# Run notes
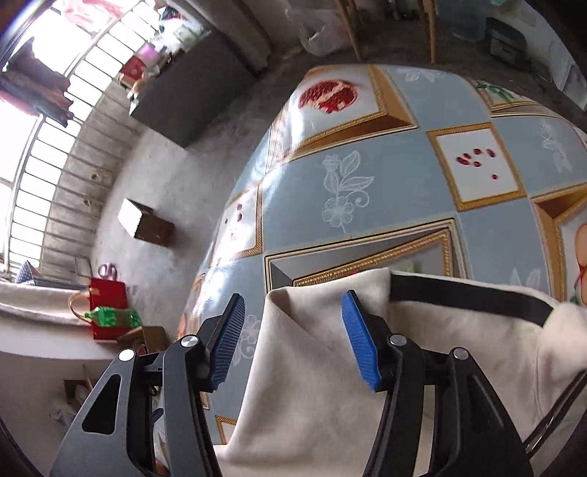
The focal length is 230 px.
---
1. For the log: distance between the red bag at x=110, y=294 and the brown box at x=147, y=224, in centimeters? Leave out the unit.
59.5
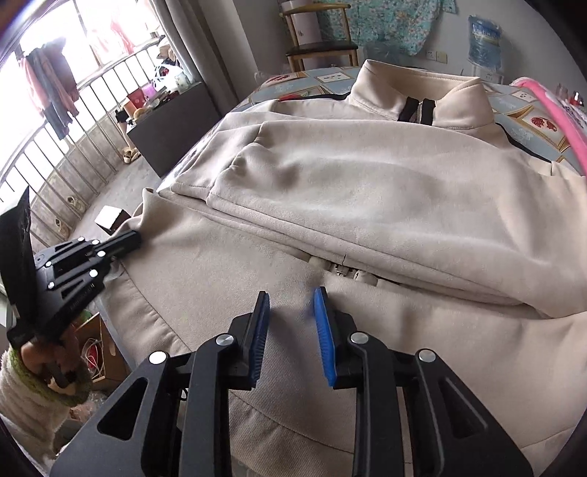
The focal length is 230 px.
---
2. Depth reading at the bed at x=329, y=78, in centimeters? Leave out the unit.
36.6
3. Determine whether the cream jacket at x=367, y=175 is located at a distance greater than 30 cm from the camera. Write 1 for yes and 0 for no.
0
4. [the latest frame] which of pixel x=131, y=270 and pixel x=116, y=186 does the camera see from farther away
pixel x=116, y=186
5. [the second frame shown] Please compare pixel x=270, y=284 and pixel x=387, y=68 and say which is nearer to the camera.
pixel x=270, y=284
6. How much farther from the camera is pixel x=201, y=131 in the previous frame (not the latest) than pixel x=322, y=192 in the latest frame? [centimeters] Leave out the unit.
87.5
